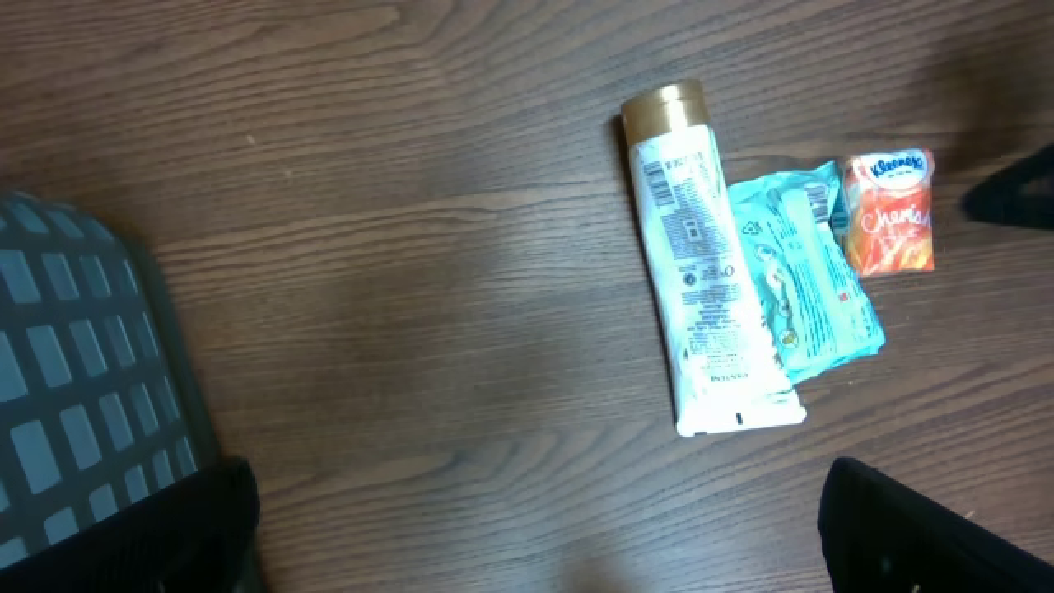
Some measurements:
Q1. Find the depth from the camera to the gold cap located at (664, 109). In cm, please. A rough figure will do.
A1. Roughly 29 cm.

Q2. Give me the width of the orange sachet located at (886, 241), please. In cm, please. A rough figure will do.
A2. It measures about 4 cm.

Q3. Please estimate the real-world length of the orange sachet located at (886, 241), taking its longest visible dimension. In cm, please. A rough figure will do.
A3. close to 7 cm

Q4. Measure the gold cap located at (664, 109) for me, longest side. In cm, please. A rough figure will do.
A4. It comes to about 4 cm.

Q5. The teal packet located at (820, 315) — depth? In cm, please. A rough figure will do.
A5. Approximately 32 cm.

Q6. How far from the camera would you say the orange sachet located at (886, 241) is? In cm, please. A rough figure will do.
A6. Approximately 31 cm.

